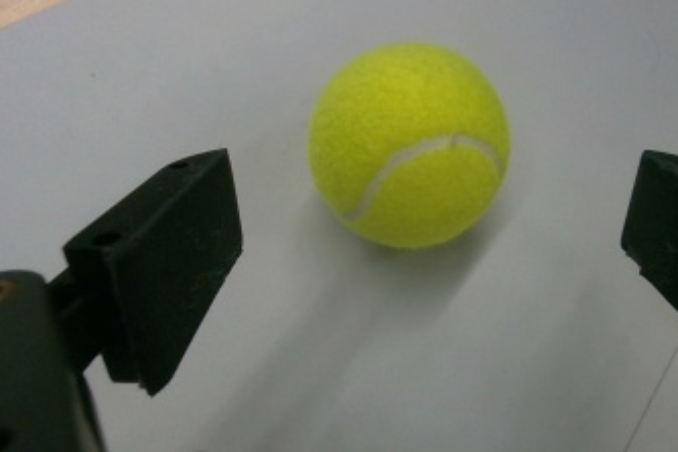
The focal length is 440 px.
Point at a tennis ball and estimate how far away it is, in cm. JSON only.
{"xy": [409, 132], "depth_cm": 11.7}
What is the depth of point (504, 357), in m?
0.152
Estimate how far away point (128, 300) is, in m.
0.064
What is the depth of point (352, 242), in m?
0.166
